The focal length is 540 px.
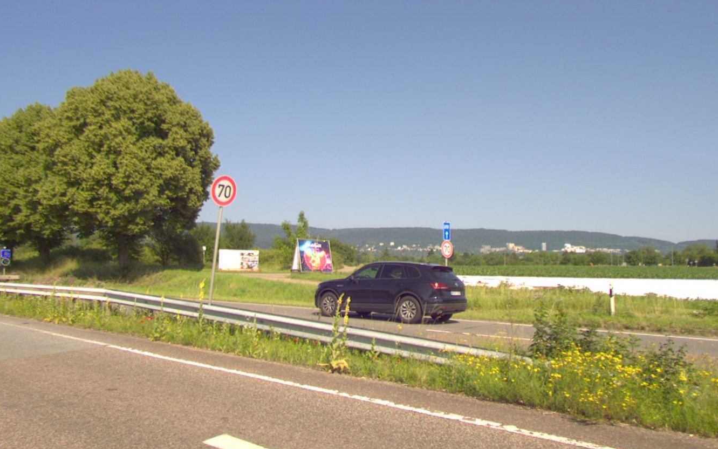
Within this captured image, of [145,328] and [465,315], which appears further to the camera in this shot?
[465,315]

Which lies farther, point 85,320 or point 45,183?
point 45,183

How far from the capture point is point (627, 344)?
5.87 m

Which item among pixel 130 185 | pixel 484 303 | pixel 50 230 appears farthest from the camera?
pixel 50 230

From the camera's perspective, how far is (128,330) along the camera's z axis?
10339 mm

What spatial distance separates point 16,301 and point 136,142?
88.5 feet

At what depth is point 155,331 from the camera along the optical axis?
9.67 metres

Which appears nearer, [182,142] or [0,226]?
[182,142]

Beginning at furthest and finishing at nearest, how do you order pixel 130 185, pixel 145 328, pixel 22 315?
pixel 130 185
pixel 22 315
pixel 145 328

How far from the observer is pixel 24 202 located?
1608 inches

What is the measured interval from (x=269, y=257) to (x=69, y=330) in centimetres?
5890

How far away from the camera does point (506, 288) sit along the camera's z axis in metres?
13.5

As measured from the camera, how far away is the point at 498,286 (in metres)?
13.3

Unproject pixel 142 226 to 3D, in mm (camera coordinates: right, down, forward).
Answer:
(-15314, 187, 37417)

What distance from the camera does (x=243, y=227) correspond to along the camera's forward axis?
229ft

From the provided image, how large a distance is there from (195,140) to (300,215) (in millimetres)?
18108

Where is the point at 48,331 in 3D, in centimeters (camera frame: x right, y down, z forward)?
(-644, 215, 1081)

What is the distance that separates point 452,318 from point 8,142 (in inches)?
2022

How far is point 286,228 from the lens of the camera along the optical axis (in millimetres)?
55376

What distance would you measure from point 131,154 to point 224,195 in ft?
98.1

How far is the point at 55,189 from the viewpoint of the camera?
3671 centimetres

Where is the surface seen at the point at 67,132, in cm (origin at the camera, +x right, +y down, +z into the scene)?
(-2086, -639, 3789)

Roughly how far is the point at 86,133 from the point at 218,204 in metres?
32.7
